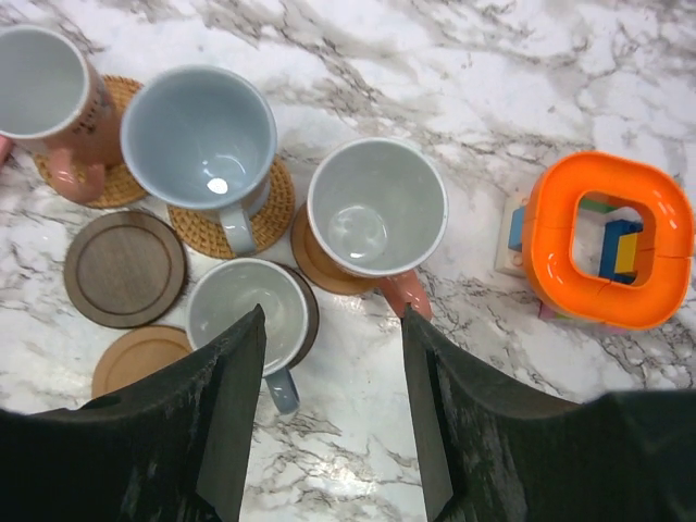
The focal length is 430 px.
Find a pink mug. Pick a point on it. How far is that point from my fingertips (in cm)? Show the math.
Where the fingertips would meet: at (333, 319), depth ≈ 14.9 cm
Pink mug: at (39, 100), depth ≈ 28.8 cm
Ahead = object depth − fingertip depth = 28.8 − 14.9 = 13.9 cm
Right of the fingertips ≈ -20.6 cm
Down from the fingertips ≈ -13.1 cm
Distance = √(ahead² + right² + down²) = √(13.9² + (-20.6)² + (-13.1)²) = 28.1 cm
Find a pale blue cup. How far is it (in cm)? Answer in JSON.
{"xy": [199, 136], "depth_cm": 29.1}
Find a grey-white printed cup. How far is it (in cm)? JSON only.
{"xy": [237, 285], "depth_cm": 26.1}
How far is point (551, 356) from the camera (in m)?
0.359
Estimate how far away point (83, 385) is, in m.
0.315
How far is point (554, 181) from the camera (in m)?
0.318
